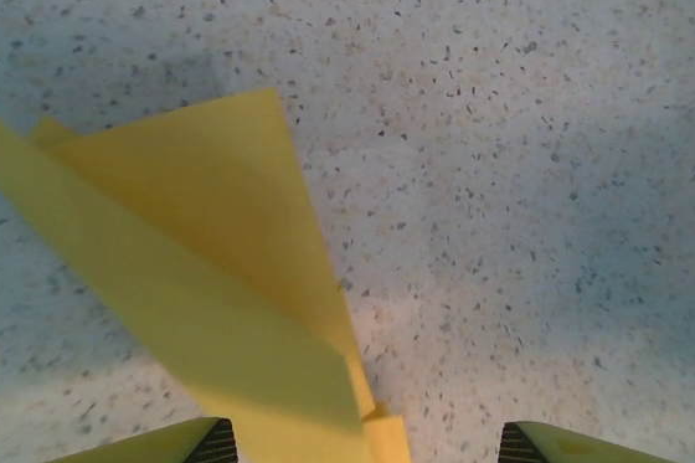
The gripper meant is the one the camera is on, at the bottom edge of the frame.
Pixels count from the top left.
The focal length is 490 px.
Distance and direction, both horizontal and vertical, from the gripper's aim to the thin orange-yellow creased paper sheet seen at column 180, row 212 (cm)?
5.0 left; 2.7 up
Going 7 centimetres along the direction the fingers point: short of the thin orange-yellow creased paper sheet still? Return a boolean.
False
